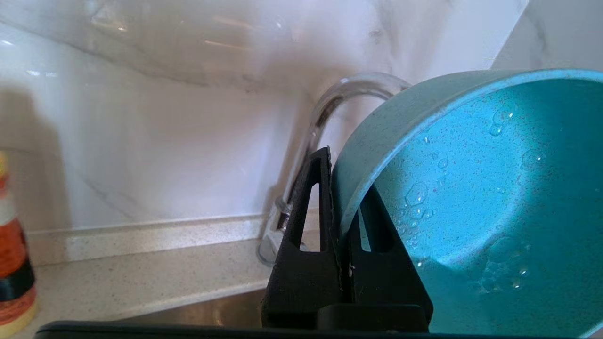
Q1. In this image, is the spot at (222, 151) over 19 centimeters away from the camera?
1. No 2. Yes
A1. 2

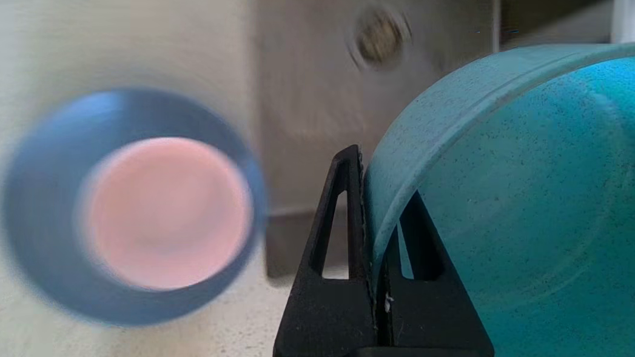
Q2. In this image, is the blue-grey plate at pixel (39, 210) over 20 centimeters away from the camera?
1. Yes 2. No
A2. 1

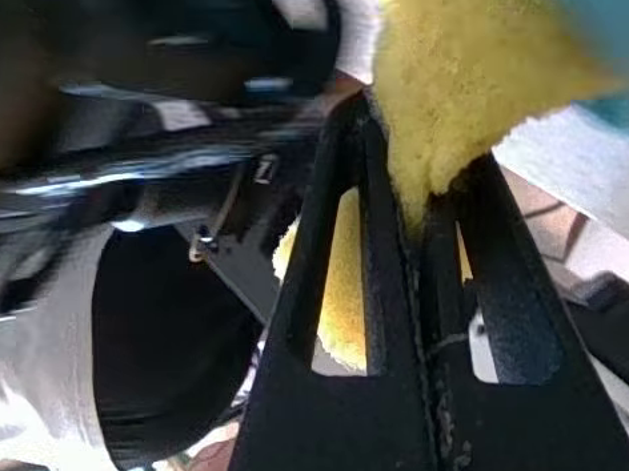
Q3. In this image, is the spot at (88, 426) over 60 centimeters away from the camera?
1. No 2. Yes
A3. 2

